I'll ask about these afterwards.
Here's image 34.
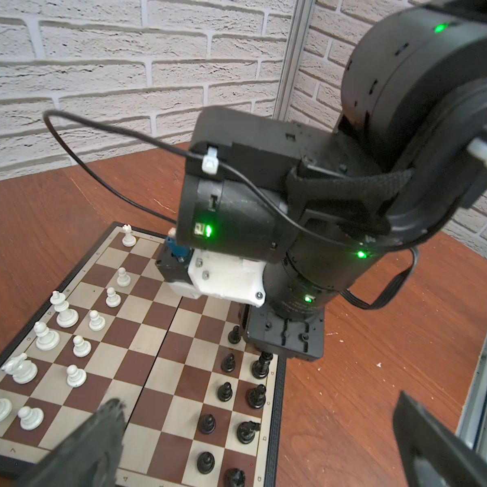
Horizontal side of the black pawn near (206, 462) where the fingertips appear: right
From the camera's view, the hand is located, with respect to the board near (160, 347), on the right.
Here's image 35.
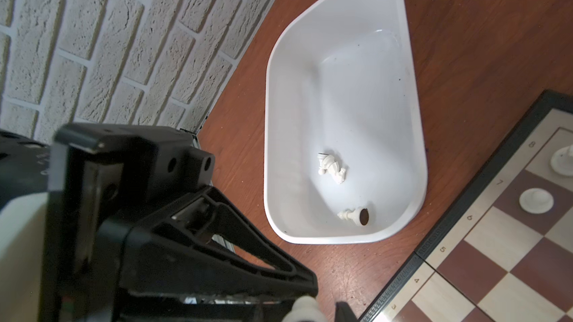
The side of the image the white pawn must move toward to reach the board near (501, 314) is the right.
